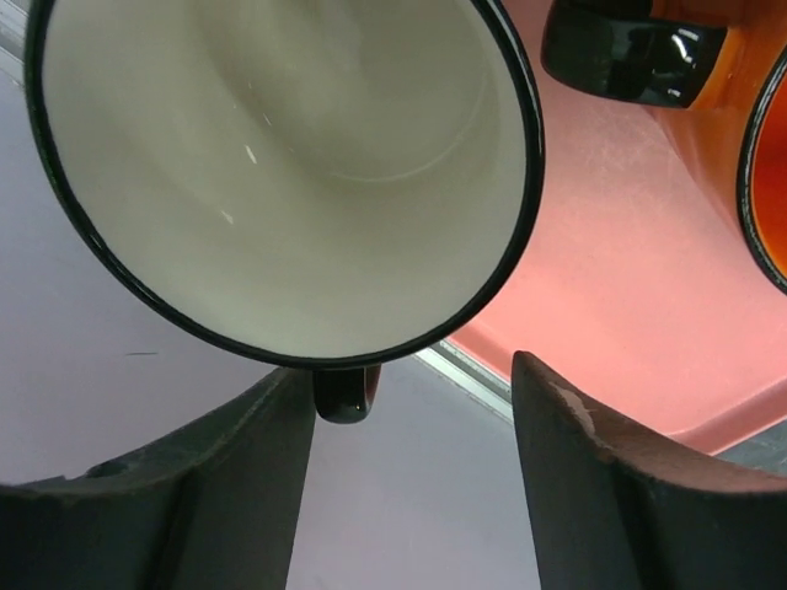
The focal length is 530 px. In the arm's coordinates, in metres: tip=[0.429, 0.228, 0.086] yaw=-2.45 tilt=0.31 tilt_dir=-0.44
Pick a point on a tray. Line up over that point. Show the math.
Tray: pixel (640, 301)
Spot straight below the gripper: (437, 240)
Gap right in the image: about 0.083 m
Gap up in the image: about -0.024 m
Image right, in the arm's axes = (cos(yaw), sin(yaw)) = (cos(-2.45), sin(-2.45)) = (-0.770, -0.638)
Image up, in the arm's axes = (-sin(yaw), cos(yaw)) = (0.638, -0.770)
Move = gap right * image right + gap up * image up = 0.083 * (-0.770, -0.638) + (-0.024) * (0.638, -0.770) = (-0.079, -0.034) m
New position = tip + move = (0.429, 0.228) + (-0.079, -0.034) = (0.350, 0.194) m
Length of the move = sqrt((-0.079)^2 + (-0.034)^2) = 0.086 m
Lined up already (within 0.02 m)? 0.086 >= 0.02, so no
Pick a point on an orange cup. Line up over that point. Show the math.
Orange cup: pixel (767, 80)
Spot straight below the gripper: (437, 240)
Gap right in the image: about 0.063 m
Gap up in the image: about 0.079 m
Image right, in the arm's axes = (cos(yaw), sin(yaw)) = (cos(-2.45), sin(-2.45)) = (-0.770, -0.638)
Image up, in the arm's axes = (-sin(yaw), cos(yaw)) = (0.638, -0.770)
Move = gap right * image right + gap up * image up = 0.063 * (-0.770, -0.638) + 0.079 * (0.638, -0.770) = (0.002, -0.101) m
New position = tip + move = (0.429, 0.228) + (0.002, -0.101) = (0.431, 0.127) m
Length of the move = sqrt(0.002^2 + (-0.101)^2) = 0.101 m
Lined up already (within 0.02 m)? 0.101 >= 0.02, so no
